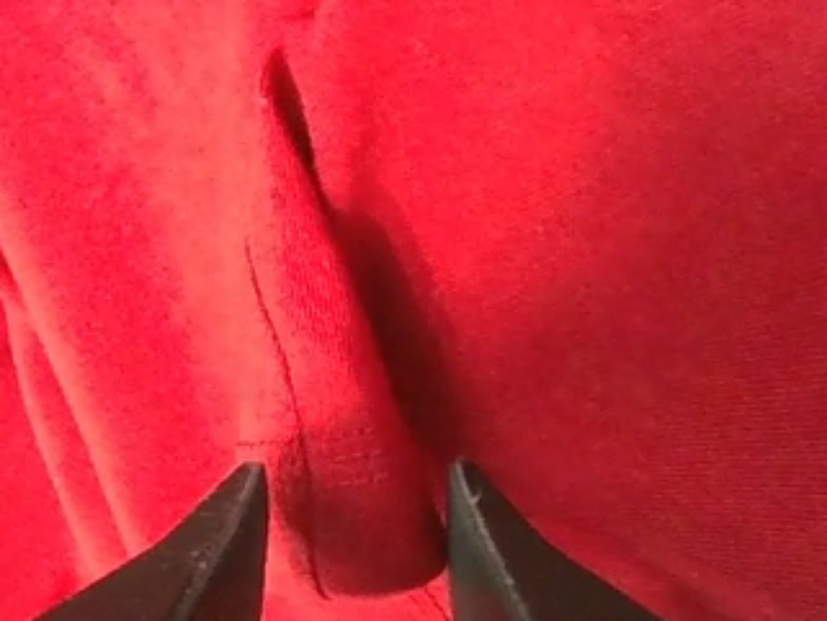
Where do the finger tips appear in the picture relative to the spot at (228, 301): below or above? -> Below
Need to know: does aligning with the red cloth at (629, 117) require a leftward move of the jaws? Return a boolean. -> False
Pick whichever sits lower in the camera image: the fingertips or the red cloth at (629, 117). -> The fingertips
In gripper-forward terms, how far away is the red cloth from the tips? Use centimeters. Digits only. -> 1.5
